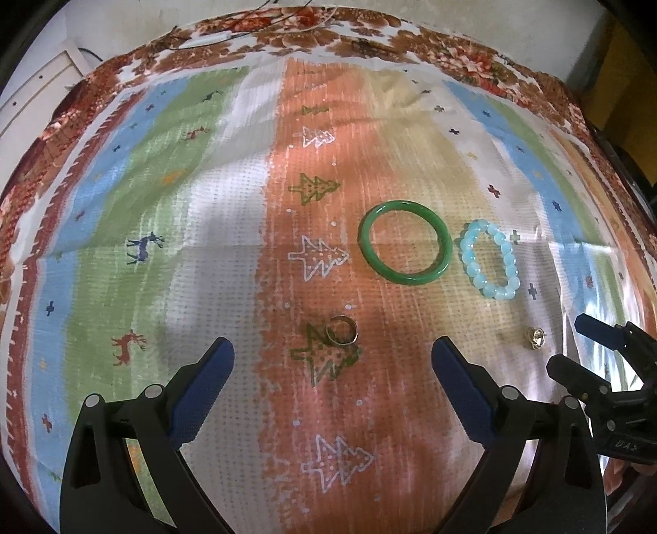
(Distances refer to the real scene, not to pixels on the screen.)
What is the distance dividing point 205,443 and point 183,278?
11.2 centimetres

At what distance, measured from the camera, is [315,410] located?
130mm

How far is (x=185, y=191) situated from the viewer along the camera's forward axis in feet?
0.612

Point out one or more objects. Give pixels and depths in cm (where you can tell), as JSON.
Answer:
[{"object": "floral-bordered underlay", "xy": [451, 54]}, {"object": "green bangle", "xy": [404, 243]}, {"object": "pale blue beaded bracelet", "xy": [489, 262]}, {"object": "striped patterned cloth", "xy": [163, 205], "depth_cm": 17.9}, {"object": "small metal ring", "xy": [342, 330]}]

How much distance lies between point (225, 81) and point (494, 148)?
422mm

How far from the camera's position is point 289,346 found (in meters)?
0.147

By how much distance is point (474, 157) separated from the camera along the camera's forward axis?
9.87 inches

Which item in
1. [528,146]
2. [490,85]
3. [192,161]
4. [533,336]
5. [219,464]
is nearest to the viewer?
[219,464]

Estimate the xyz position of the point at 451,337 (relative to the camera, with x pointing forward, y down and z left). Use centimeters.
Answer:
(15.7, 4.6, -8.2)

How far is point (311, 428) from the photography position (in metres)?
0.125

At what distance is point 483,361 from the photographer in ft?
0.493

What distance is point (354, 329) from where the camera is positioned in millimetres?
157

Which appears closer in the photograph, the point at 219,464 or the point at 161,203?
the point at 219,464

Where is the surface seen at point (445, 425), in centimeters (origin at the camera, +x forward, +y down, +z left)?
(13.0, 10.0, -7.3)

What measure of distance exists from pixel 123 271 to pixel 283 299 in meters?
0.137

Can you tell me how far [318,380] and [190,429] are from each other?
0.283ft

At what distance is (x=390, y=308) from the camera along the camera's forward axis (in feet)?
0.544

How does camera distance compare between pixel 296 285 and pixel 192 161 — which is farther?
pixel 192 161
